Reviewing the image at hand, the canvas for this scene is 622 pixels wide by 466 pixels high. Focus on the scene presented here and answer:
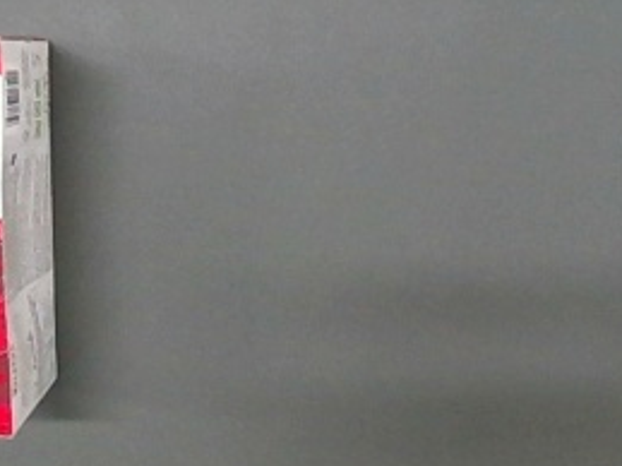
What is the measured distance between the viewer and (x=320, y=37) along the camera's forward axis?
0.535 metres

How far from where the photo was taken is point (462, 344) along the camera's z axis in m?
0.574

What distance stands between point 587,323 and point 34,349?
32.7 centimetres

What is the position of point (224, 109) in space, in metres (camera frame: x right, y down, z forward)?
(-0.051, -0.072, 0.541)

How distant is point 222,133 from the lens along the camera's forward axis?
1.785 feet

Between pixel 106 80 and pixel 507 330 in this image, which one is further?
pixel 507 330

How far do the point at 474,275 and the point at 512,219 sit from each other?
40mm

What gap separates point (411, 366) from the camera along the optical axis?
575 millimetres

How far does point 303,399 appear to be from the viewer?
0.577 meters

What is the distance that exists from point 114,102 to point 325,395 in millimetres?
218

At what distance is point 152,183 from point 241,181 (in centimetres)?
5.2

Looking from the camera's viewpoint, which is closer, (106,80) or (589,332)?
(106,80)

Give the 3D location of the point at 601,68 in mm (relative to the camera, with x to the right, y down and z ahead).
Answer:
(167, -95, 543)

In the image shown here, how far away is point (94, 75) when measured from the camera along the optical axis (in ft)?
1.749

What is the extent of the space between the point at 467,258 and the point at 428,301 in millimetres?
35

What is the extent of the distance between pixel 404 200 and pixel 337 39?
0.102 meters

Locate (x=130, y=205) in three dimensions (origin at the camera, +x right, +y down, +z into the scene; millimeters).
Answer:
(-107, -16, 550)

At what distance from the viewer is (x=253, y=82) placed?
0.539m

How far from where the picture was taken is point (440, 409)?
0.582m

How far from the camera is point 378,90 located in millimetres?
542
